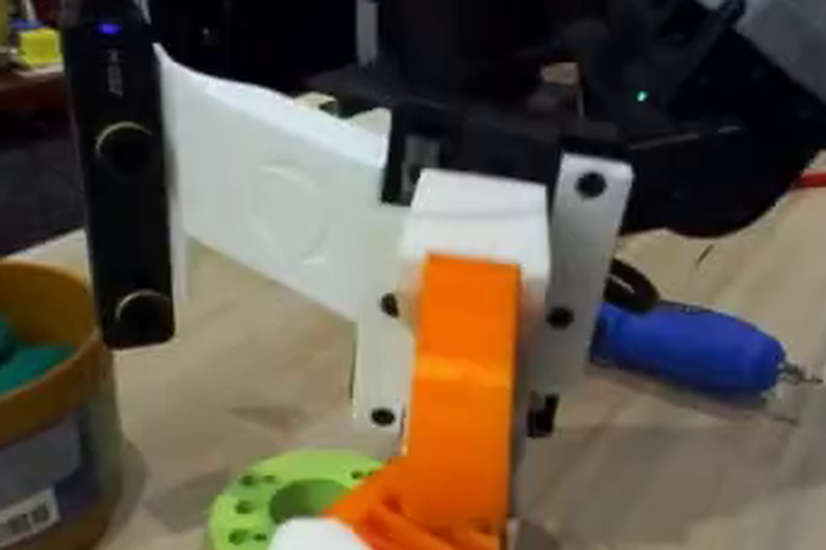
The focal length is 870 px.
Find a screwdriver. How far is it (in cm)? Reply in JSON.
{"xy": [685, 344], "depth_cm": 50.4}
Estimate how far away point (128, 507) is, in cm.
41.5
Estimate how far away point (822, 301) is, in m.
0.632
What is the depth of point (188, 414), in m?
0.481
